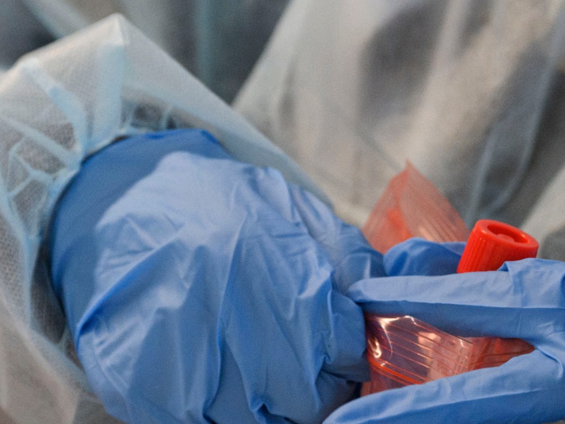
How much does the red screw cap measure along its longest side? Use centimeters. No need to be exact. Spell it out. Three centimetres
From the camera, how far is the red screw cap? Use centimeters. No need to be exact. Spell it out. Forty-three centimetres
